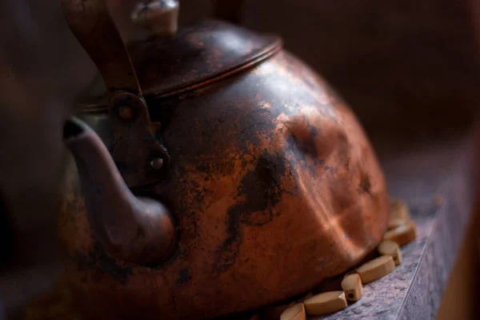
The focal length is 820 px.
From the camera's viewpoint, the farther of the kettle lid and the kettle spout is the kettle lid.
From the viewpoint of this photo, the surface at x=298, y=97 is 0.520 meters away.
The estimated depth of the surface at x=89, y=244 from the camera is 0.501 meters.
The distance between the lens and the surface at x=215, y=176 is 0.482 meters.
The camera is separated from the surface at x=174, y=233 by 0.476 meters.
